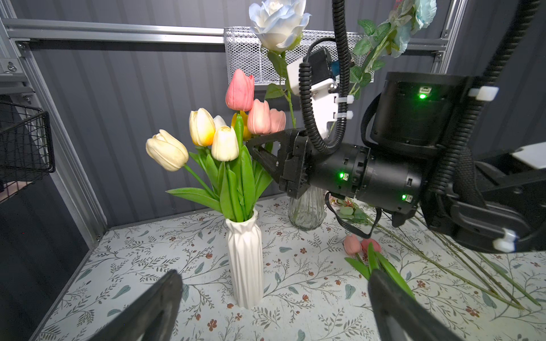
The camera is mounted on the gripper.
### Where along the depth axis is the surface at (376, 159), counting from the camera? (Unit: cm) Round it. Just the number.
19

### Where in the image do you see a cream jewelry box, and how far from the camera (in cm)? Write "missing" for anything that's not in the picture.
missing

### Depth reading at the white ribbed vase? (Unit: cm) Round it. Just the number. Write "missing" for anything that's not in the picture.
30

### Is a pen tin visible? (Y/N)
N

